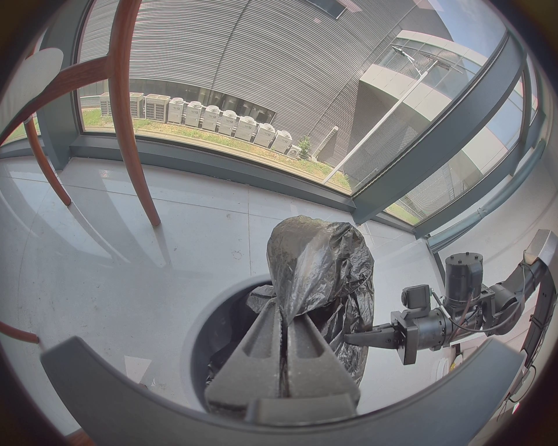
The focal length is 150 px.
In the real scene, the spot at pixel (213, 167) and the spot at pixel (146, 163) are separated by 24.2 centimeters, point to point.
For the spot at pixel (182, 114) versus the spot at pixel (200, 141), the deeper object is the spot at pixel (200, 141).
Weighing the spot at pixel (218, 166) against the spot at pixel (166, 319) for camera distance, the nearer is the spot at pixel (166, 319).
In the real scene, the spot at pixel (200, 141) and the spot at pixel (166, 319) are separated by 56.3 centimeters, point to point.
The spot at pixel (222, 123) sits 43.8 centimeters from the camera.
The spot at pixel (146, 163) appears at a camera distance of 39.0 centimeters.
